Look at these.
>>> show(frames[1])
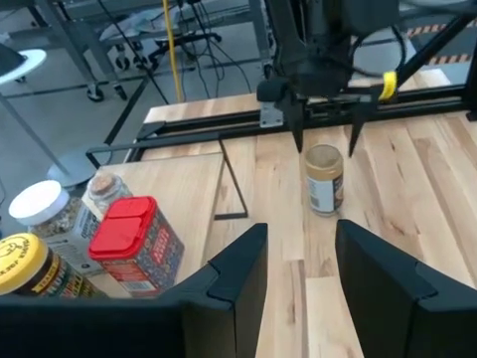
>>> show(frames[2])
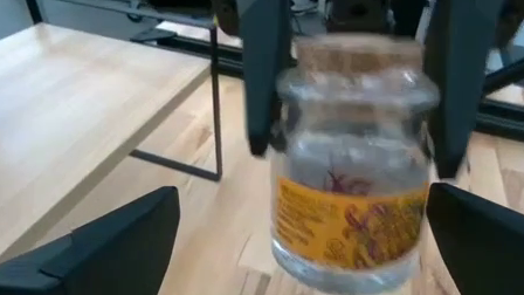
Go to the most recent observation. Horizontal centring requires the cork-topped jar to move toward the left.
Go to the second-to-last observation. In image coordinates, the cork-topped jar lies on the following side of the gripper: left.
